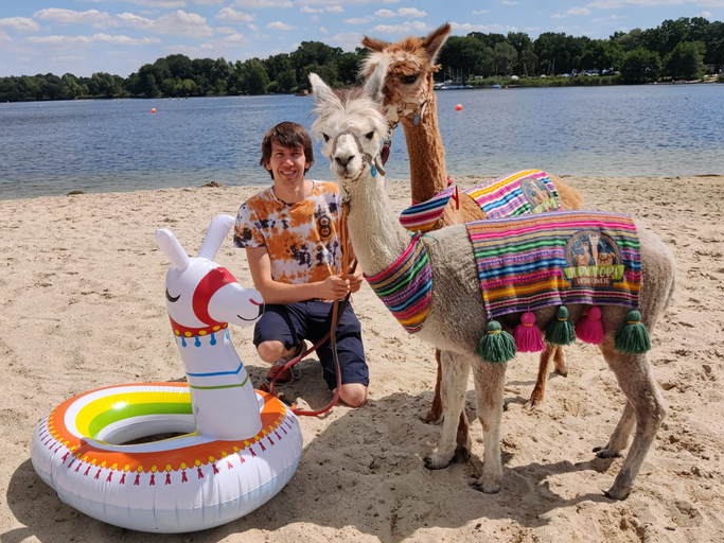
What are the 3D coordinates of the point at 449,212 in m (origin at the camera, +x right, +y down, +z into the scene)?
(0.51, -0.34, 3.17)

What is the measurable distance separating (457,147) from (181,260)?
62.8ft

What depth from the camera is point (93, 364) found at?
162 inches

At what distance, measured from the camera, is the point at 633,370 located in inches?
106

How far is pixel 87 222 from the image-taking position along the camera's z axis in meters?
8.50

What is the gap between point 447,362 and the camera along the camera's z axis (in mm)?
3022

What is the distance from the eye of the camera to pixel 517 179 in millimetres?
3670

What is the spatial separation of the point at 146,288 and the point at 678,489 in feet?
15.8

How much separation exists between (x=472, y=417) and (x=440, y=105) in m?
49.7

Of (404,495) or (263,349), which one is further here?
(263,349)

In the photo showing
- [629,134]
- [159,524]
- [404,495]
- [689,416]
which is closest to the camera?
[159,524]

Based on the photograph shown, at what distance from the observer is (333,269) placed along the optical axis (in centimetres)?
384

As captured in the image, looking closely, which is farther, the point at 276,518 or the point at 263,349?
the point at 263,349

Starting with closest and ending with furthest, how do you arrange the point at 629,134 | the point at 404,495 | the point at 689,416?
the point at 404,495
the point at 689,416
the point at 629,134

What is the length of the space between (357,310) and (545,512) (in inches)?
115

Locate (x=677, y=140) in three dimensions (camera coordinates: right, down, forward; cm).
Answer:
(1156, -479, 2008)

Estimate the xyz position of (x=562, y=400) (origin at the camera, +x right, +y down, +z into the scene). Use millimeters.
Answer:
(1368, 879, 3738)

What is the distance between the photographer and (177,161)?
67.3 feet

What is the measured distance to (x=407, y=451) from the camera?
3221 mm

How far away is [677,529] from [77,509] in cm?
278

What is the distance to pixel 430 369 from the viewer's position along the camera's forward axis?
14.0 ft

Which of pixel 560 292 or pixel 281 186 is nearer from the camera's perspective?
pixel 560 292

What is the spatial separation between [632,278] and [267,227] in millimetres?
2267
